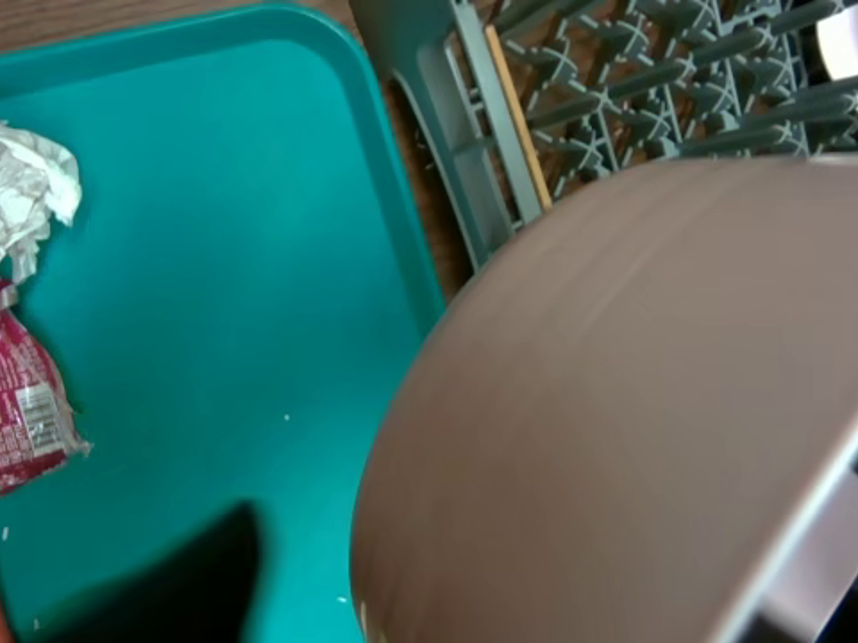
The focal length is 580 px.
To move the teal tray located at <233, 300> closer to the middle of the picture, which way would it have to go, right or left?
right
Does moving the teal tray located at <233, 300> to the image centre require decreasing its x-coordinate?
no
